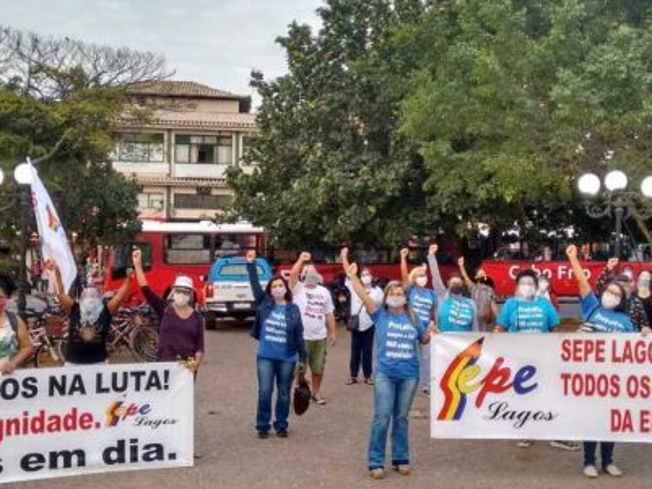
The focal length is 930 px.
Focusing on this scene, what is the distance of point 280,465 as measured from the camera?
8.04 metres

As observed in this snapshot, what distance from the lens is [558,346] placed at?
26.5 ft

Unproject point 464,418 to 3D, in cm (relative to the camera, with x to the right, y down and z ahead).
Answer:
(118, 149, 799)

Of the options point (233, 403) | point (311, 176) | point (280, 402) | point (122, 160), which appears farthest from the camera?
point (122, 160)

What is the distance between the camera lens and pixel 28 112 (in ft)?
69.1

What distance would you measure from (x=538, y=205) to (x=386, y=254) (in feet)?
15.9

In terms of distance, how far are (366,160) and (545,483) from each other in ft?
60.3

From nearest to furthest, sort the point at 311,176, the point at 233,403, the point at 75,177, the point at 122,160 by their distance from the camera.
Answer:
the point at 233,403 → the point at 311,176 → the point at 75,177 → the point at 122,160

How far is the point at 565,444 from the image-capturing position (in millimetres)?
8968

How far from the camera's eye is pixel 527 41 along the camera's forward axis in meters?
18.6

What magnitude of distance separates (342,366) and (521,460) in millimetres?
7355

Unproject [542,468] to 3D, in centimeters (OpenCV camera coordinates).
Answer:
(186, 193, 804)

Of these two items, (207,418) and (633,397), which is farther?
(207,418)

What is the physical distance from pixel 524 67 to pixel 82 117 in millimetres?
10328

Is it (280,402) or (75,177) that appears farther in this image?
(75,177)

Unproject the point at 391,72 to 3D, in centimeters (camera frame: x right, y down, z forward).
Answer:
(178, -471, 2543)

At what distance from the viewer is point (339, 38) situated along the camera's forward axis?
27424mm

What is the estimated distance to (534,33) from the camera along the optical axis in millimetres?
20399

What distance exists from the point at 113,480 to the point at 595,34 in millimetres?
15329

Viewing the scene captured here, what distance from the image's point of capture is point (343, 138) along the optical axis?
26.1m

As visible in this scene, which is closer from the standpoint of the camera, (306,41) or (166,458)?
(166,458)

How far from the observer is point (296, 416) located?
10.4m

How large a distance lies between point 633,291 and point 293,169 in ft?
59.2
